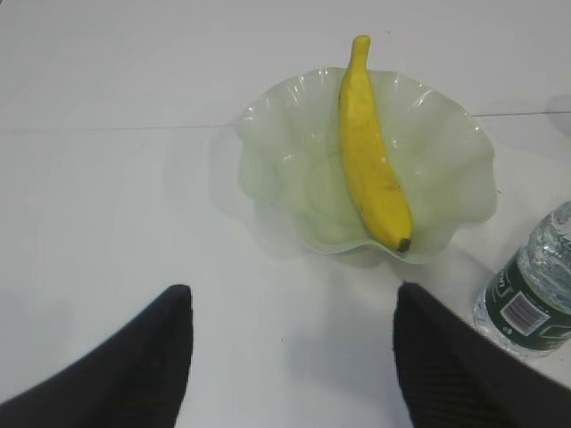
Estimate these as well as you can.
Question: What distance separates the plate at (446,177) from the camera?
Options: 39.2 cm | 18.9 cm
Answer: 39.2 cm

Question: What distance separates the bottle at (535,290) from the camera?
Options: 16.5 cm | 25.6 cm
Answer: 25.6 cm

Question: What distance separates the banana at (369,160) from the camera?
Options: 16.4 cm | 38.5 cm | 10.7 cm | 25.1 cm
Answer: 38.5 cm

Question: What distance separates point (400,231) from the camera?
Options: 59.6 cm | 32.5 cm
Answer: 32.5 cm

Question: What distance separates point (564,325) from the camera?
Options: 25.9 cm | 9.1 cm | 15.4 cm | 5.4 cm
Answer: 25.9 cm

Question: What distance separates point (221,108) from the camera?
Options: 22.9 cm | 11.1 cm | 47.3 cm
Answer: 47.3 cm

